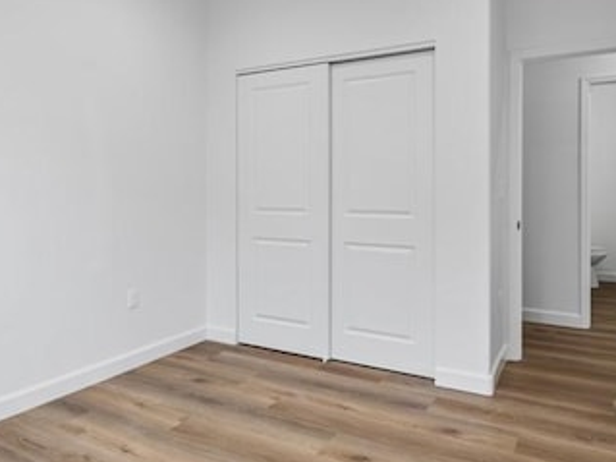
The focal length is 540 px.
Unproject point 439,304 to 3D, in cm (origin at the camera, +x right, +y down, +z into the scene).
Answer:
(75, 42, 321)

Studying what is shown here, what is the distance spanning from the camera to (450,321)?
10.4 feet

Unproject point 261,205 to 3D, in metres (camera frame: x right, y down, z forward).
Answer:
(-0.34, -0.19, 3.84)

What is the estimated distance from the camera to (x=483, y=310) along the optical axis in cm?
307

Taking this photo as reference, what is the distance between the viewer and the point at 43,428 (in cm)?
259

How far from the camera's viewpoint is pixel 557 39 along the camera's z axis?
339cm

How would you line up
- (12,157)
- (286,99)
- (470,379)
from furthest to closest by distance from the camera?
(286,99) → (470,379) → (12,157)

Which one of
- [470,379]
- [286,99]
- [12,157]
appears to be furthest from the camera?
[286,99]

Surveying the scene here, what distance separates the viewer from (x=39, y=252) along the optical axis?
9.22 ft

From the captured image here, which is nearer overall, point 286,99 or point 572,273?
point 286,99

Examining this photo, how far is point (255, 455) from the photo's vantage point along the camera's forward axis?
2.38 metres

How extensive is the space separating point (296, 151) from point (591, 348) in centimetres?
247

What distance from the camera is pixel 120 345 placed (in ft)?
11.0

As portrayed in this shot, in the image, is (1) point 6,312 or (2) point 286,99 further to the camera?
(2) point 286,99

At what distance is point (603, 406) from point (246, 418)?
5.99 feet

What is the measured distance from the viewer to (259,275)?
3883 mm

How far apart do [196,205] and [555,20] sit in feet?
8.78

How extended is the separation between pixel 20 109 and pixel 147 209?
1.04 metres

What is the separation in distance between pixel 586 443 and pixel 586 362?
1255mm

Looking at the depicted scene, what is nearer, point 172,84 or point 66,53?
point 66,53

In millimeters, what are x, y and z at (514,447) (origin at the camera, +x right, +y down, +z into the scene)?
(894, 938, 2474)

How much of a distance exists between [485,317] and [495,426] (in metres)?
0.59

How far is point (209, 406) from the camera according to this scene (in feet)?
9.42
